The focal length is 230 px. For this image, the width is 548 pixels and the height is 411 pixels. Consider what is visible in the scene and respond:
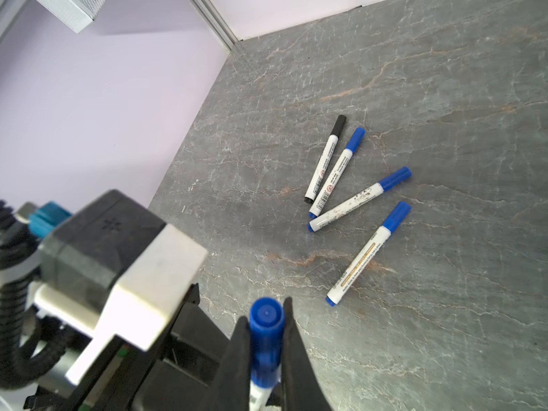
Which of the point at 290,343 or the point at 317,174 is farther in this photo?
the point at 317,174

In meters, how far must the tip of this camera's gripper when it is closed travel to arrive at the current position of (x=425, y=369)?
0.209

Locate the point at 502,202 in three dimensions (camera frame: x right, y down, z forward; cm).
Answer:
(21.7, -0.3, 22.9)

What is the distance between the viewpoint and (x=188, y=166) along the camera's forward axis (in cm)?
57.4

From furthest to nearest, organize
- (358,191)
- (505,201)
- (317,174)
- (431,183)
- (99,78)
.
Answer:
(99,78) → (317,174) → (358,191) → (431,183) → (505,201)

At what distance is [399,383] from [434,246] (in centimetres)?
12.7

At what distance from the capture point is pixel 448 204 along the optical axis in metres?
0.252

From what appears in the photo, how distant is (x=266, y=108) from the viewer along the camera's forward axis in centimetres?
47.9

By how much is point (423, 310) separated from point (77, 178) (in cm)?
70.1

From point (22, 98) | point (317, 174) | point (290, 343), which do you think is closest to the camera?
point (290, 343)

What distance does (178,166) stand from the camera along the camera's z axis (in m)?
0.605

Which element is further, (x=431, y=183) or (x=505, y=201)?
(x=431, y=183)

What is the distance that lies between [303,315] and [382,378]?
0.314 ft

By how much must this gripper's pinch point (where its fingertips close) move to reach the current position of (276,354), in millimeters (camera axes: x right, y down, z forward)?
(6, 3, -10)

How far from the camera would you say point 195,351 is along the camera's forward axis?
0.441 ft

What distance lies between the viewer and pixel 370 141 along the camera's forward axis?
32.5cm

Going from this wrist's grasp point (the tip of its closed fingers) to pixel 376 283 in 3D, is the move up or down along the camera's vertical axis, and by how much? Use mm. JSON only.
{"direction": "down", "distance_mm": 33}

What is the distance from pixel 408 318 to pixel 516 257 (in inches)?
4.05

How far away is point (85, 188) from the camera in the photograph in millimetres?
545

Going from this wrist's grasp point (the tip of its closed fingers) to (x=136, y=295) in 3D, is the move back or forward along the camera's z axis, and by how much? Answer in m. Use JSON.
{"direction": "back", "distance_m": 0.025}

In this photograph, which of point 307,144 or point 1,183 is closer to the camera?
point 307,144

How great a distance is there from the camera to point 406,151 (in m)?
0.295

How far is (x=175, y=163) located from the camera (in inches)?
24.34

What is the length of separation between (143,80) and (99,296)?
2.178ft

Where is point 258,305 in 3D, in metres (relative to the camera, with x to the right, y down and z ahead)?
(-0.006, 0.035, 0.087)

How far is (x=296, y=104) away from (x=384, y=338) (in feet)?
1.206

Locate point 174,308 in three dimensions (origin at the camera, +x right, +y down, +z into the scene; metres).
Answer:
(-0.033, 0.032, 0.076)
